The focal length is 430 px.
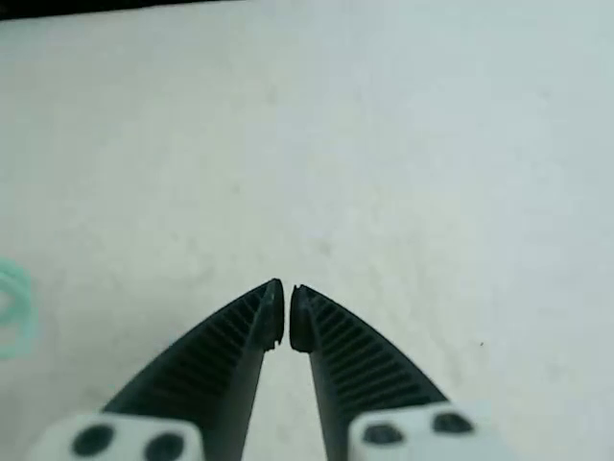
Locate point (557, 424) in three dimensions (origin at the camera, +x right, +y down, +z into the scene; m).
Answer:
(0.116, 0.093, 0.207)

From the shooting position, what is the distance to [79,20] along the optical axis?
34.2 centimetres

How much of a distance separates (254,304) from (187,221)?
0.149 meters

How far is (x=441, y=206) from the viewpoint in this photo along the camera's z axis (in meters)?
0.265

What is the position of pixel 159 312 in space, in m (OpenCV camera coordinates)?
(-0.086, 0.045, 0.240)

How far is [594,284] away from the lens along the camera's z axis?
0.239m

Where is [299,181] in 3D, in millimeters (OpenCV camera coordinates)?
(-10, -32, 277)

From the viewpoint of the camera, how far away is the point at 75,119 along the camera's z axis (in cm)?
29.8

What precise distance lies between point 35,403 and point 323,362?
193mm

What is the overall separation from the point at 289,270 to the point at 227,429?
160 millimetres

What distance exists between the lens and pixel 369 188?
0.895 feet

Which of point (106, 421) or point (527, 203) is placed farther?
point (527, 203)

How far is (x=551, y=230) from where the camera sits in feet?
0.837

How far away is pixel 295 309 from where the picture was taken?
132 mm

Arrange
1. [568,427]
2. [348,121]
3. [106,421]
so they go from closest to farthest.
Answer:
[106,421] < [568,427] < [348,121]

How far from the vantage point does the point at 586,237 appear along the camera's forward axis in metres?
0.252

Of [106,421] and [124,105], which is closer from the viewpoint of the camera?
[106,421]

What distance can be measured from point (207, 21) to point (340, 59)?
0.362ft

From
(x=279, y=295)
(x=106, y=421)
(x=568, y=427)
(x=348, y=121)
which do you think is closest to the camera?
(x=106, y=421)

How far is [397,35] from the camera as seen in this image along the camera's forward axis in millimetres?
332

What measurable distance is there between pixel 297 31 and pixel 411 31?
87 mm

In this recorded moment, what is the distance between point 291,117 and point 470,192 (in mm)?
129

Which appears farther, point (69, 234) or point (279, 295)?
point (69, 234)
